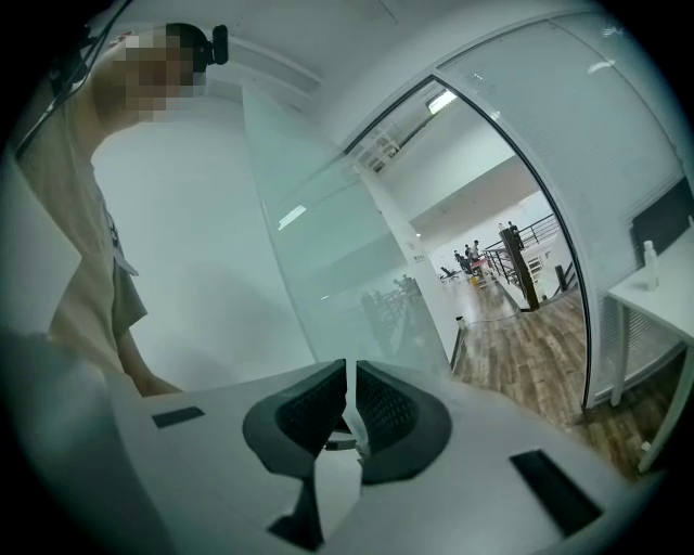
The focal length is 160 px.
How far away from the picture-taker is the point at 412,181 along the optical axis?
7.892ft

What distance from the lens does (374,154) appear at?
88.39 inches

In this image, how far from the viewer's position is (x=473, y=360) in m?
1.570

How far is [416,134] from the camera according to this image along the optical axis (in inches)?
82.15

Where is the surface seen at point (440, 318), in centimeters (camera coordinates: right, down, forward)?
(117.7, 52.4, 194.1)

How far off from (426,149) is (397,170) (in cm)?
61.5

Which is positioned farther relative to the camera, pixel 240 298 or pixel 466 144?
pixel 466 144

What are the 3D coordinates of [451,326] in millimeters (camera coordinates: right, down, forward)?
(1518, 733, 2173)

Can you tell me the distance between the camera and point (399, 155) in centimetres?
239.1

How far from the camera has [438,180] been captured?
84.52 inches

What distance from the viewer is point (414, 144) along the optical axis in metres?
2.179

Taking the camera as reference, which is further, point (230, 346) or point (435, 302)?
point (435, 302)

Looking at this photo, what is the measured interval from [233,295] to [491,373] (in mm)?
2102

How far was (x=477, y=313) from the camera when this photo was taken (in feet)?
8.915

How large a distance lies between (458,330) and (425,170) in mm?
2661

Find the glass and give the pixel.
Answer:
(324, 271)

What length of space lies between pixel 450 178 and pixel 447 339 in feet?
7.640

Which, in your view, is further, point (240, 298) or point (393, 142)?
point (393, 142)
